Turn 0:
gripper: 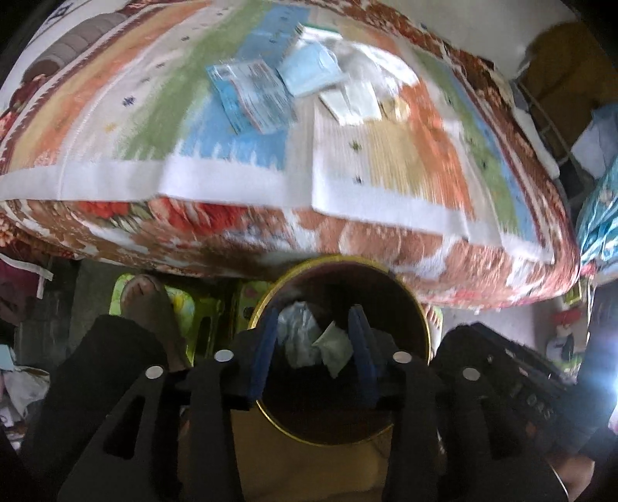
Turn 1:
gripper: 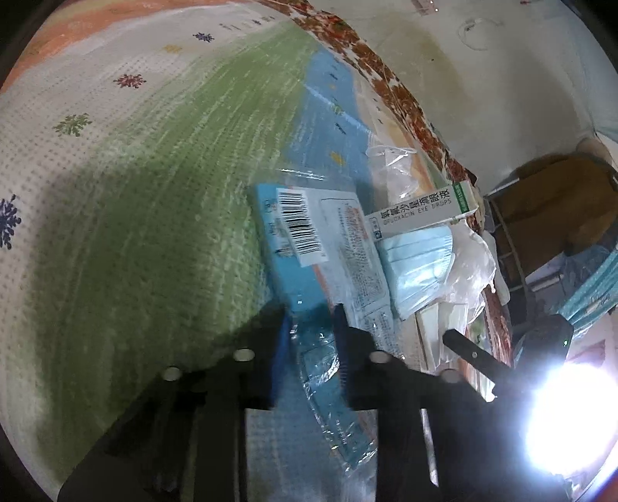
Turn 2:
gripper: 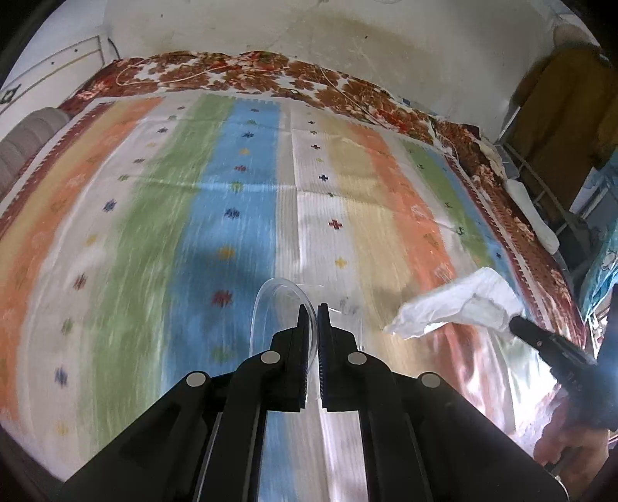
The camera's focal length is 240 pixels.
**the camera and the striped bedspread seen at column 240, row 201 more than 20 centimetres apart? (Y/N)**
Y

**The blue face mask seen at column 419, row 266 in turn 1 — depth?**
Roughly 18.1 centimetres.

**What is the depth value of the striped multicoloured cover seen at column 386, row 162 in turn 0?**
Approximately 27.8 centimetres.

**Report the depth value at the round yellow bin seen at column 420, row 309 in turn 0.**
About 29.7 centimetres.

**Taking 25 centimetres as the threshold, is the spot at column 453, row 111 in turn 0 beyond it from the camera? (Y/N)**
Y

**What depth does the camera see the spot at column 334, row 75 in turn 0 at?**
Roughly 26.9 centimetres from the viewpoint.

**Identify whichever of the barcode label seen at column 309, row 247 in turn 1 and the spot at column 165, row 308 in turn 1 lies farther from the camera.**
The more distant is the barcode label seen at column 309, row 247 in turn 1.

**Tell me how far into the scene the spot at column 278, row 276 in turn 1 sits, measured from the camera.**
Its depth is about 11.1 centimetres.

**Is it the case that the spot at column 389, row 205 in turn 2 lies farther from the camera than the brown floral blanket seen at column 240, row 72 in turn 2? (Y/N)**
N

